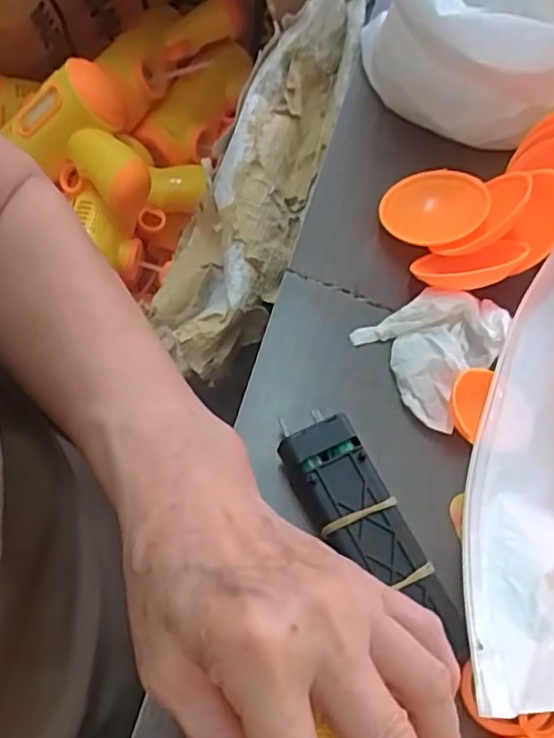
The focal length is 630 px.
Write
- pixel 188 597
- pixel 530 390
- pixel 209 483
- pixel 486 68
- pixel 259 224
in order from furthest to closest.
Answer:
1. pixel 259 224
2. pixel 486 68
3. pixel 530 390
4. pixel 209 483
5. pixel 188 597

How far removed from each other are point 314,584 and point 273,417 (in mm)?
130

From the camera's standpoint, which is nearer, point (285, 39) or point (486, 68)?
point (486, 68)

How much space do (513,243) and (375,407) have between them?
107mm

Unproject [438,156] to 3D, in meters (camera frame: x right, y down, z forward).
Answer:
(0.089, -0.114, 0.371)

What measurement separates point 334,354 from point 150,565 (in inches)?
6.40

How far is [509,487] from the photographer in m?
0.28

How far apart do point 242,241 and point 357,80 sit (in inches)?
5.28

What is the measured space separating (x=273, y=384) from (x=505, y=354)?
0.11 m

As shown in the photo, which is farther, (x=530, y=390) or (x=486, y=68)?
(x=486, y=68)

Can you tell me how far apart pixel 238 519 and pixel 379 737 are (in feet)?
0.26

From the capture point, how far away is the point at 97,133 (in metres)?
0.53

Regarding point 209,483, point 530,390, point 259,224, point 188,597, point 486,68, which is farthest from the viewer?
point 259,224

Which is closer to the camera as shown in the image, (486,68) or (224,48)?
(486,68)

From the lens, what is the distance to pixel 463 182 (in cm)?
35.7

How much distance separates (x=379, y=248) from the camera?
13.59 inches

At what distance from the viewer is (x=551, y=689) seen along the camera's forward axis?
20.5 centimetres

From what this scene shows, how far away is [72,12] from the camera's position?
603mm

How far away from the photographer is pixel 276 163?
1.325 ft

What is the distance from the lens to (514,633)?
0.23 meters

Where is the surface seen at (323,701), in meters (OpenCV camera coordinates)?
(0.013, 0.093, 0.165)

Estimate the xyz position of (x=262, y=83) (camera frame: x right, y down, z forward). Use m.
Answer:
(-0.009, -0.171, 0.417)

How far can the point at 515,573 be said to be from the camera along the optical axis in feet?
0.81
